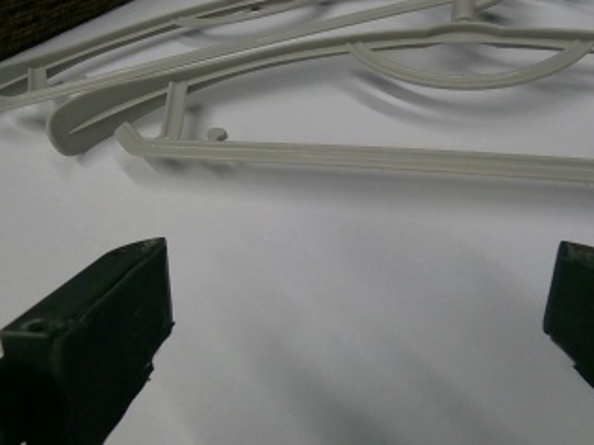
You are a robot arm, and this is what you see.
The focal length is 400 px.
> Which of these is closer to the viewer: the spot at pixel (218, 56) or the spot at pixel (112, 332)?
spot at pixel (112, 332)
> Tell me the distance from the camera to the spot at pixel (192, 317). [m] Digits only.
0.160
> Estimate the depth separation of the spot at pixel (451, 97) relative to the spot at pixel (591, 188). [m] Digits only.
0.052
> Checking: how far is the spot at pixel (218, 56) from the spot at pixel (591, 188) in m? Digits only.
0.203
